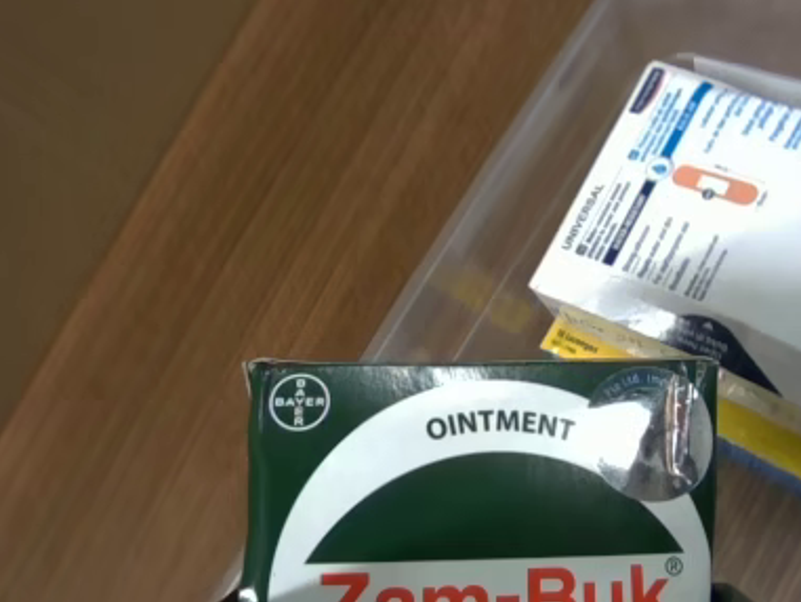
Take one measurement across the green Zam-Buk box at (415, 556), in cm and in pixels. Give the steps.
Physical size: about 5.7 cm
Edges: (247, 556), (711, 556)
Size in the image = 711 - 247 = 464 px
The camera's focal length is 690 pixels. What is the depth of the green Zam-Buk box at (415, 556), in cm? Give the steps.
Depth = focal length * physical size / size in the image = 690 * 5.7 / 464 = 8.5 cm
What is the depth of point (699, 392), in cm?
8.9
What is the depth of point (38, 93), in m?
0.345
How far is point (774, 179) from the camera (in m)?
0.181
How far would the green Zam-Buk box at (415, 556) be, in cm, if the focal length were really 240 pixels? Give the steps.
Depth = focal length * physical size / size in the image = 240 * 5.7 / 464 = 2.9 cm
